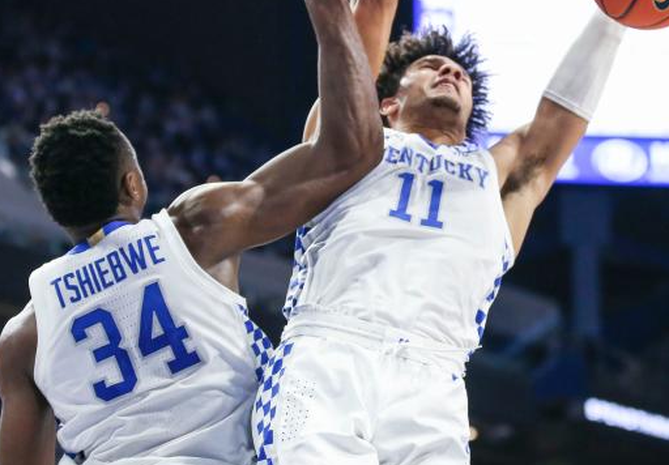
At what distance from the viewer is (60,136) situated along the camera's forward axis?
3.66 meters

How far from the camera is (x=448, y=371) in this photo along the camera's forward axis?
375 cm

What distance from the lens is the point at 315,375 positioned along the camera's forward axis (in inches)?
141

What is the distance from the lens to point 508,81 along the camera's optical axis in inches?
745

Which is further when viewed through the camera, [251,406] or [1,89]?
[1,89]

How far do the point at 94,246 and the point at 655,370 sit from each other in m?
17.8

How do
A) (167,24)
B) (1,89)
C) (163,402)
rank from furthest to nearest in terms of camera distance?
1. (167,24)
2. (1,89)
3. (163,402)

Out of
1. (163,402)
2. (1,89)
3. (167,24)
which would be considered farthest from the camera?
(167,24)

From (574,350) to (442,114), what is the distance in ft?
51.3

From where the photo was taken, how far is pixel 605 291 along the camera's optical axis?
24.1 m

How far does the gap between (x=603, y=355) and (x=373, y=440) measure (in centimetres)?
1655

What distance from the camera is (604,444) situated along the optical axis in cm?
2161

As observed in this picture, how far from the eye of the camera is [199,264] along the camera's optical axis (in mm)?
3548

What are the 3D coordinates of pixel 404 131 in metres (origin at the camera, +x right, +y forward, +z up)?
(0.17, 4.14, 0.25)

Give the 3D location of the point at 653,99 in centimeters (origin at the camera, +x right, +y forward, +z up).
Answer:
(370, 1940, 154)

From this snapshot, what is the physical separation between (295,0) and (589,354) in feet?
21.5

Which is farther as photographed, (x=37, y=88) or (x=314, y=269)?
(x=37, y=88)

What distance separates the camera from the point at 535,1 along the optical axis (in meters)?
19.2

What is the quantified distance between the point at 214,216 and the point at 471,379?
15.3 m

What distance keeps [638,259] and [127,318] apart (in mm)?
19865

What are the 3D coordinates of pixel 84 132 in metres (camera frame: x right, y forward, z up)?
(-0.54, 3.66, 0.22)

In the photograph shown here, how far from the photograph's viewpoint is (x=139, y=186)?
12.3 ft

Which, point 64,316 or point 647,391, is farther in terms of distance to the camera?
point 647,391
